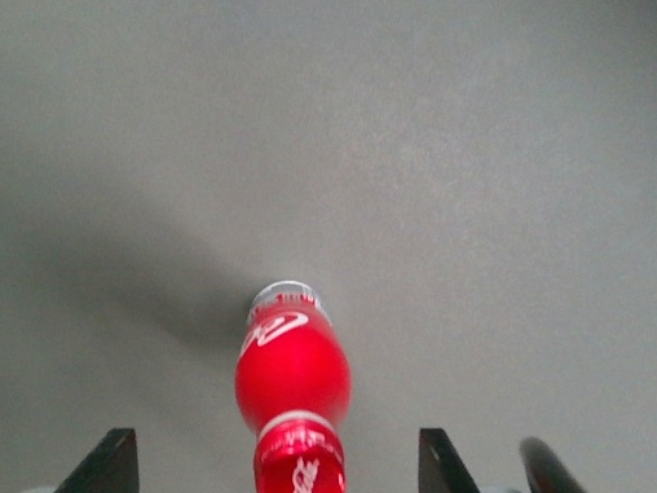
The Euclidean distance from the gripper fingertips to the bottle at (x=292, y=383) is 1.8 centimeters.
